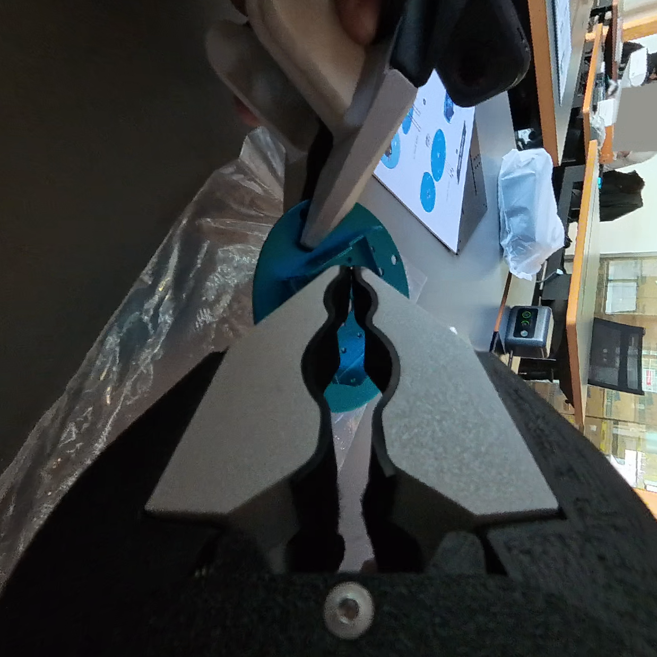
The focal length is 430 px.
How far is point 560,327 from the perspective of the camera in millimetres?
1653

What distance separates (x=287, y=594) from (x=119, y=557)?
0.025 meters

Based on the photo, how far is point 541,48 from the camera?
0.853m

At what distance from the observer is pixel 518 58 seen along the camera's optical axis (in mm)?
210

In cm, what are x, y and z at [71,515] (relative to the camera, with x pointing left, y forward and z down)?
(3.7, 6.7, 2.8)

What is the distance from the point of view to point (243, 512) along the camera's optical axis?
6.6 centimetres

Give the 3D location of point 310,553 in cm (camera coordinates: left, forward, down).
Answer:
(0.8, 26.7, 13.8)

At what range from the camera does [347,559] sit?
0.305m

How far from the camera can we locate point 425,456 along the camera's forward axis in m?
0.072

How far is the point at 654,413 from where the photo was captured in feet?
12.583

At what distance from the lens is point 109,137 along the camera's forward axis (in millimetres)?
160

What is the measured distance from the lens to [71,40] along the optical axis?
5.85 inches

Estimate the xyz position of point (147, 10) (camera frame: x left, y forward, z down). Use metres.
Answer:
(0.069, 0.168, -0.123)
